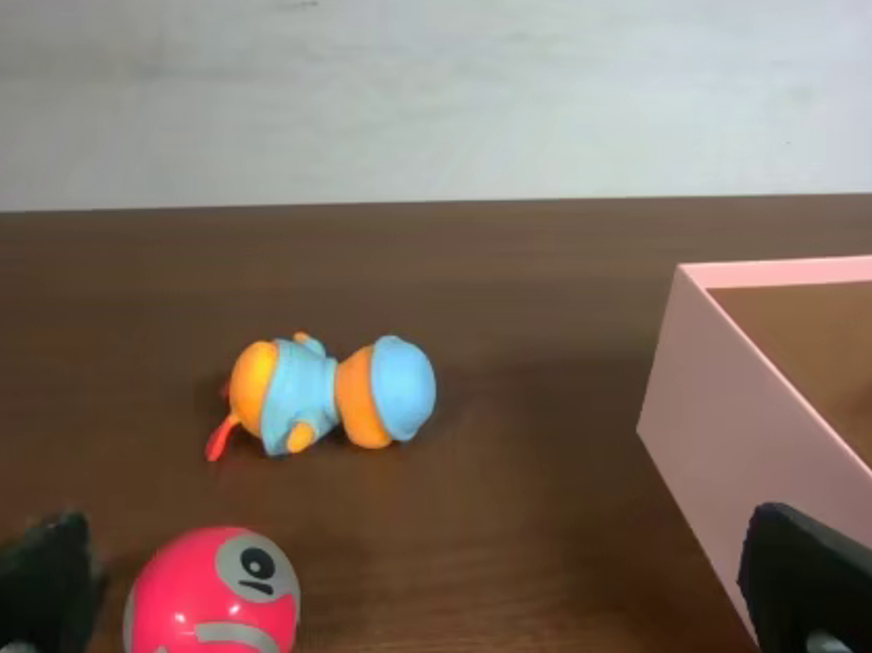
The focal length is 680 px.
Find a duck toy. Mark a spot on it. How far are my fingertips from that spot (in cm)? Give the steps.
Where the fingertips would meet: pixel (420, 544), depth ≈ 9.5 cm
Duck toy: pixel (297, 393), depth ≈ 33.4 cm
Ahead = object depth - fingertip depth = 33.4 - 9.5 = 23.9 cm
Right of the fingertips ≈ -6.3 cm
Down from the fingertips ≈ 1.0 cm
Distance = √(ahead² + right² + down²) = √(23.9² + (-6.3)² + 1.0²) = 24.7 cm
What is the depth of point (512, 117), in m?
0.601
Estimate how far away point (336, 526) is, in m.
0.308
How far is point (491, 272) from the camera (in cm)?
51.8
